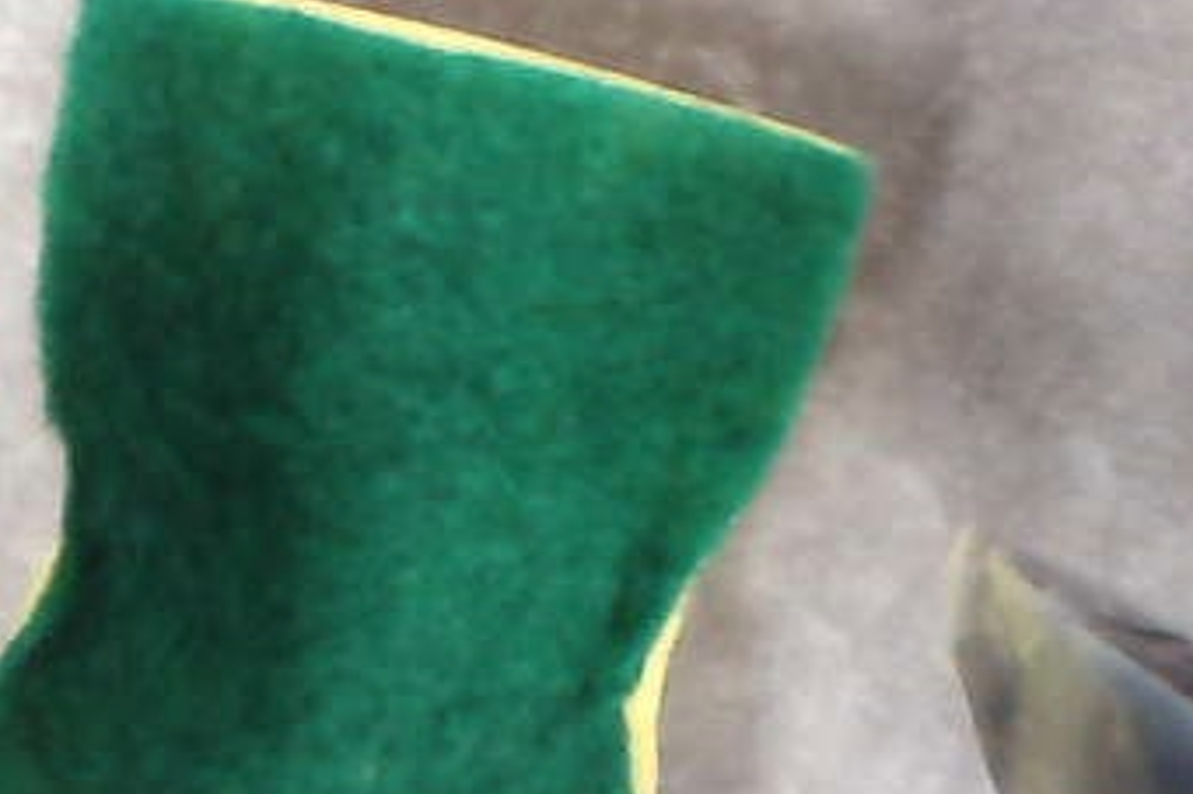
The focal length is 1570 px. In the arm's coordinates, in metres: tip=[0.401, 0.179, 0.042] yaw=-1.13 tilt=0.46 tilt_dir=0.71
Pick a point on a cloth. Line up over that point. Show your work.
Cloth: at (358, 596)
Spot straight below the gripper: (414, 576)
Error right in the picture: about -0.004 m
Error up in the picture: about -0.001 m
Picture right, in the arm's axes = (cos(yaw), sin(yaw)) = (cos(-1.13), sin(-1.13)) = (0.427, -0.904)
Picture up, in the arm's axes = (-sin(yaw), cos(yaw)) = (0.904, 0.427)
Move = error right * picture right + error up * picture up = -0.004 * (0.427, -0.904) + (-0.001) * (0.904, 0.427) = (-0.003, 0.003) m
New position = tip + move = (0.401, 0.179) + (-0.003, 0.003) = (0.398, 0.182) m
Length of the move = sqrt((-0.003)^2 + 0.003^2) = 0.004 m
Lined up to begin with (within 0.02 m)? 0.004 < 0.02, so yes
